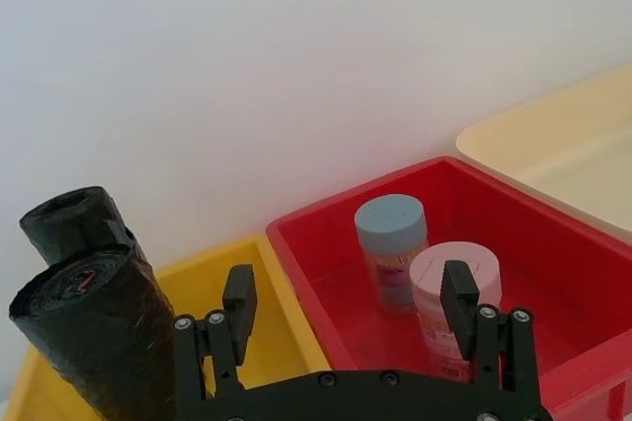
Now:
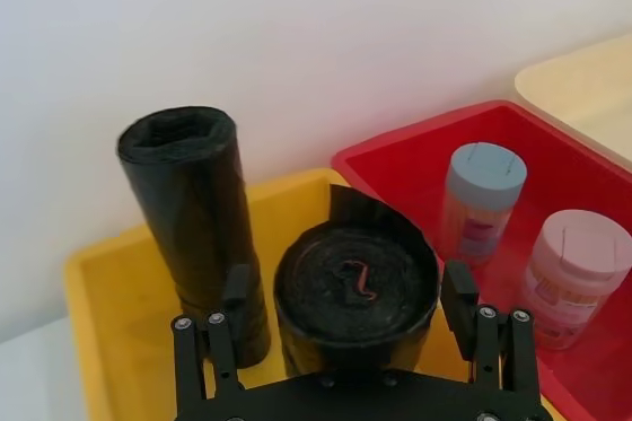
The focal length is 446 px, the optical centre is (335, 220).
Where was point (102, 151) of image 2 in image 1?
hidden
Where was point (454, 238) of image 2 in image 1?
[378, 289]
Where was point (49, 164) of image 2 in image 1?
[27, 248]
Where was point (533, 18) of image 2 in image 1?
[478, 79]
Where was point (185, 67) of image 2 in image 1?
[125, 166]
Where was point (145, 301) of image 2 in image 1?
hidden
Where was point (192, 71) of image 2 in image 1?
[131, 168]
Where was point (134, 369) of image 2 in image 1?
[88, 418]
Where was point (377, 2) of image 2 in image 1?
[291, 93]
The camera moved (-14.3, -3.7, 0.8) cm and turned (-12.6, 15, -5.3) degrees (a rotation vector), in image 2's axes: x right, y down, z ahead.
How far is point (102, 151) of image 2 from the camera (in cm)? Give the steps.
In image 1: hidden, so can't triangulate
Depth by eye: about 25.3 cm
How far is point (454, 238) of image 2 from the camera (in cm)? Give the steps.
In image 1: (378, 289)
Lens distortion: small
Without the rotation = (378, 289) rotated by (12.6, -15, 5.3) degrees = (258, 188)
Parallax in x = 258 - 454 = -196 px
Pixels from centre = 258 - 335 = -77 px
Depth = (focal length * move right - pixels from centre * move ahead) / parallax = (446 * (-14.3) - (-77) * 0.8) / (-196) = (-6377.8 - (-61.6)) / (-196) = -6316.2 / (-196) = 32.2 cm
